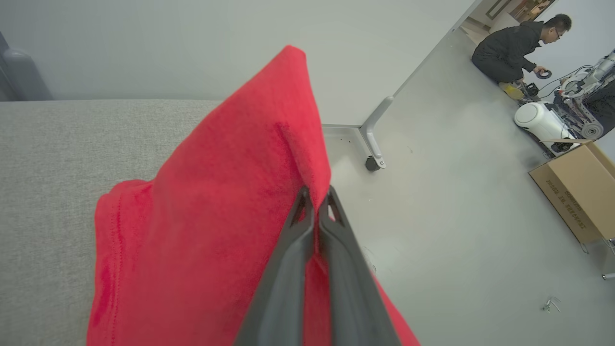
### Depth reading at the point at column 370, row 136 (m)? Answer in JSON.
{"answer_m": 0.979}

### What's the depth to the point at column 503, row 53 (m)? Answer in JSON.
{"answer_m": 2.037}

### Is the point at column 141, row 18 or the point at column 113, row 87 the nearer one? Answer in JSON.
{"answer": "point at column 141, row 18"}

### Estimate the distance from the camera to the point at column 366, row 148. In m, please. Answer in JSON.
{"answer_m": 0.991}

### distance from camera to the point at column 428, row 311 (m)? Answer in JSON.
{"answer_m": 0.738}

### Tell me the distance between the point at column 503, row 53 and the point at column 330, row 19. In m, please. Answer in JSON.
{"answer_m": 2.337}

